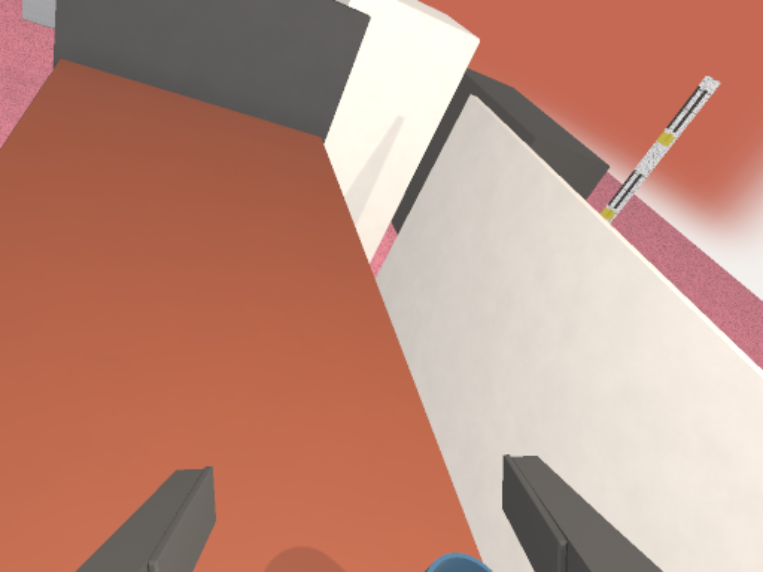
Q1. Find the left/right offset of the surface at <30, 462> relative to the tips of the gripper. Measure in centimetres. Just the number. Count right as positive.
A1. -24.6

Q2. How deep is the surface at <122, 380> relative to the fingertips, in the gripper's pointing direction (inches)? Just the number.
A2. 13.4

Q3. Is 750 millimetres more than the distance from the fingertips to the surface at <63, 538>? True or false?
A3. true

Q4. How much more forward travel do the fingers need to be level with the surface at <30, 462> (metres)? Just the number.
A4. 0.254

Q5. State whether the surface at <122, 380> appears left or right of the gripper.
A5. left

